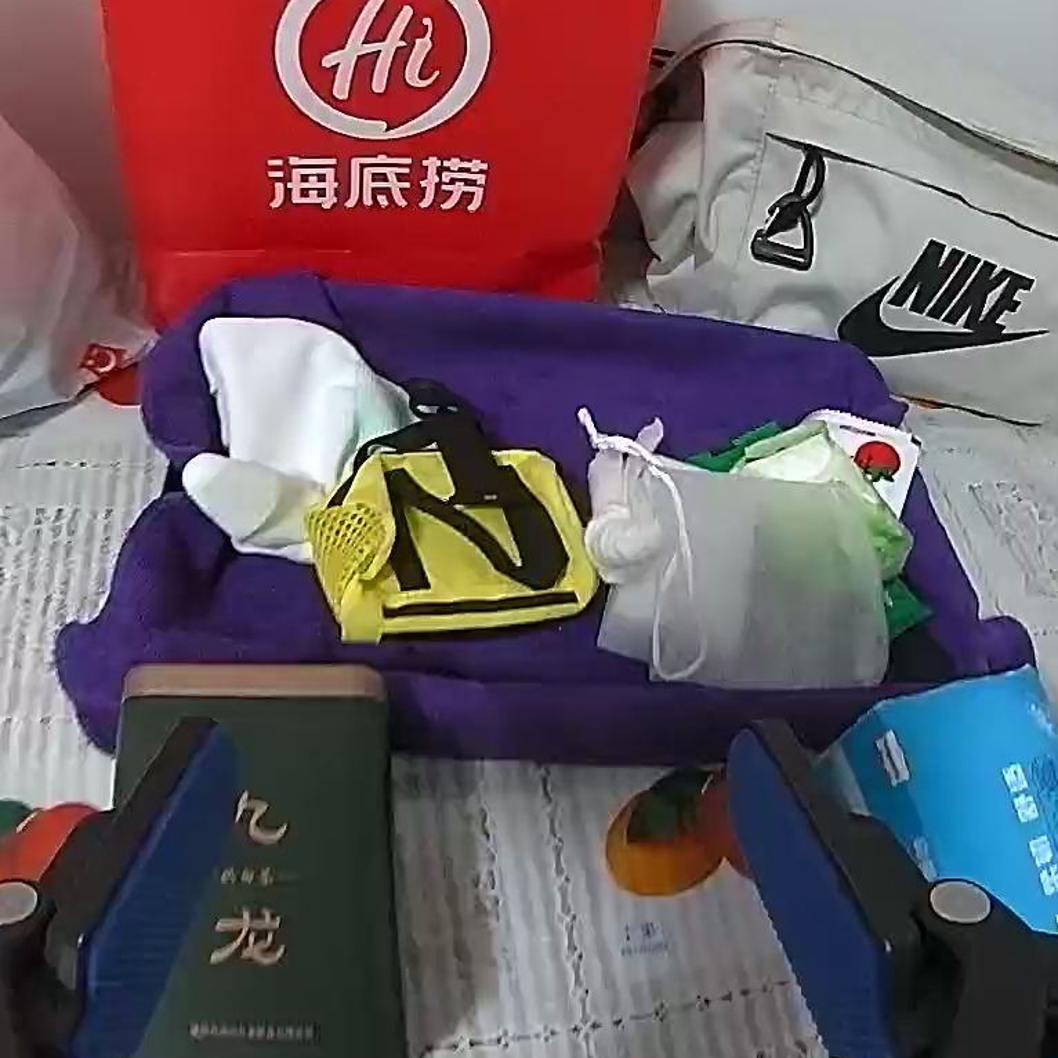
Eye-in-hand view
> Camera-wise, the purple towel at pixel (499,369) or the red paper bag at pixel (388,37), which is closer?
red paper bag
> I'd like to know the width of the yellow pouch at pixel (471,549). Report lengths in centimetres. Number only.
10.1
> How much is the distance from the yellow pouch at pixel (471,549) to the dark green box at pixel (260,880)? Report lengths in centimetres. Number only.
14.6
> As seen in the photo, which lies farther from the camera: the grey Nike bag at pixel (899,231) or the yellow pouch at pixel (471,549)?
grey Nike bag
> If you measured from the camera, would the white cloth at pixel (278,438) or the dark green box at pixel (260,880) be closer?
dark green box
